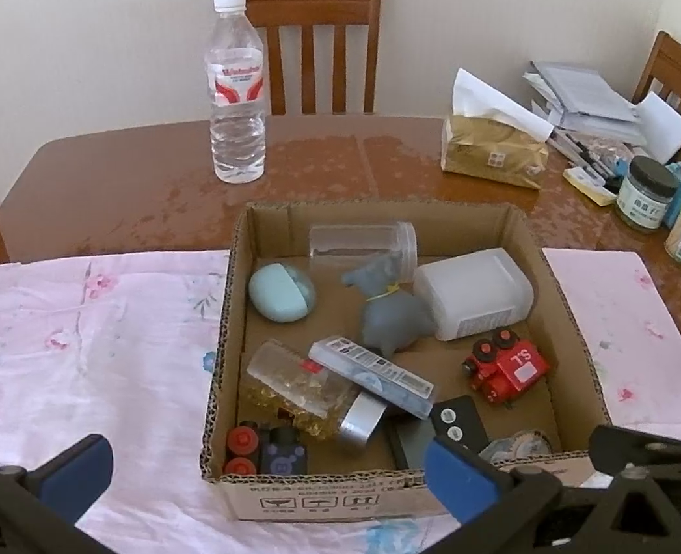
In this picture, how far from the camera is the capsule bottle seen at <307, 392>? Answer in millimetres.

Roughly 298 mm.

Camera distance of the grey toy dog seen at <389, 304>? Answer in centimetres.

Around 35.5 cm.

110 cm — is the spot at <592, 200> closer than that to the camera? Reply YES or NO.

YES

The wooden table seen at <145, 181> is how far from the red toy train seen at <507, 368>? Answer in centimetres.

I get 46.0 cm.

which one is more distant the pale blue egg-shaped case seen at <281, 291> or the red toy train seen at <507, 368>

The pale blue egg-shaped case is the more distant one.

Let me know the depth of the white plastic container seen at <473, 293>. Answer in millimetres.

That's 370 mm.

